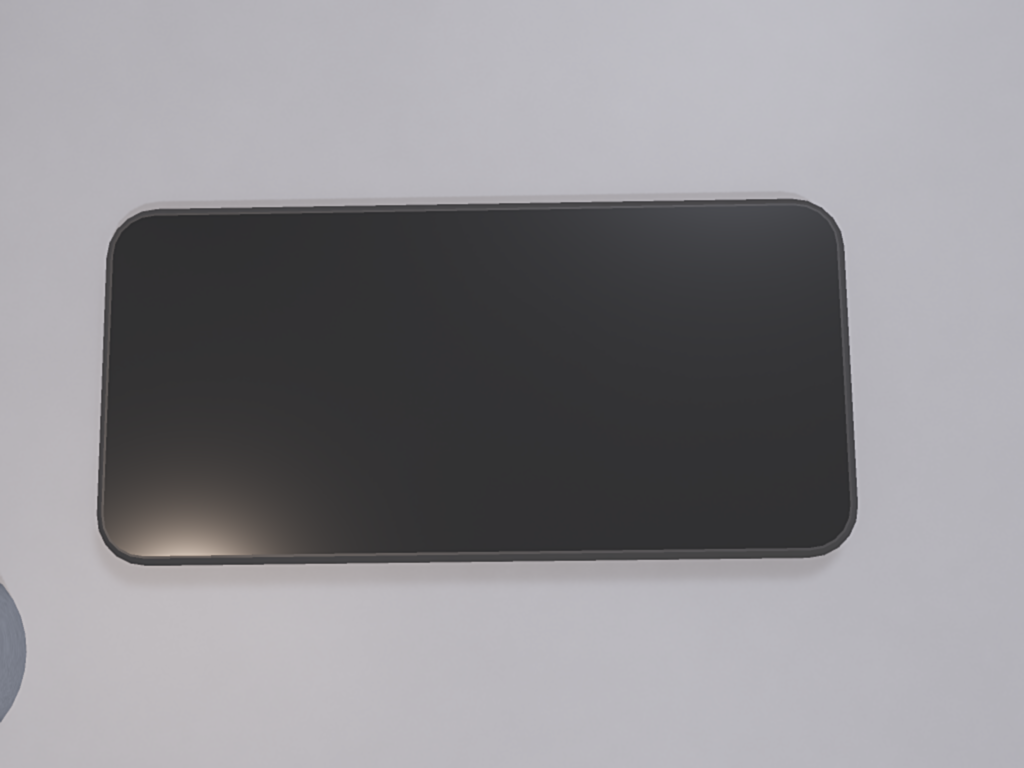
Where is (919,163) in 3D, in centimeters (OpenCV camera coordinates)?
(8.9, -4.8, 26.9)

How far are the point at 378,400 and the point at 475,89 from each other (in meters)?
0.073

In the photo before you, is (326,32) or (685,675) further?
(326,32)

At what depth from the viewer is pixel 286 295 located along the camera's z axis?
258 mm

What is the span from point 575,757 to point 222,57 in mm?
169

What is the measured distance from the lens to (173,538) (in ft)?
0.824

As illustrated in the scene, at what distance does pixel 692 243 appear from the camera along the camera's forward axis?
0.848 ft

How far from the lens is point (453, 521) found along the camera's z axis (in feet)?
0.823

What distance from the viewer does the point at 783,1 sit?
0.275m

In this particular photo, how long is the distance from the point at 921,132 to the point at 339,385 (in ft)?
0.451

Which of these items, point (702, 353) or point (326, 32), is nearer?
point (702, 353)

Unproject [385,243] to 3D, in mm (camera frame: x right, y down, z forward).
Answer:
(-27, -29, 260)

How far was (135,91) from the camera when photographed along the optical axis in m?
0.274

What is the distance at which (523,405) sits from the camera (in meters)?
0.254

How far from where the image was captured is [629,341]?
256 mm

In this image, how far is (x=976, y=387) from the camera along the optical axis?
0.261 meters

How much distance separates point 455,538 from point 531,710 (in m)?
0.039

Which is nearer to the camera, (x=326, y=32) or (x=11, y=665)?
(x=11, y=665)

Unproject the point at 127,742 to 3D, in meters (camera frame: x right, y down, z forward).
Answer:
(-0.079, 0.073, 0.253)

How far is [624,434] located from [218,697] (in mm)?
99

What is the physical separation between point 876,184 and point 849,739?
0.385 ft
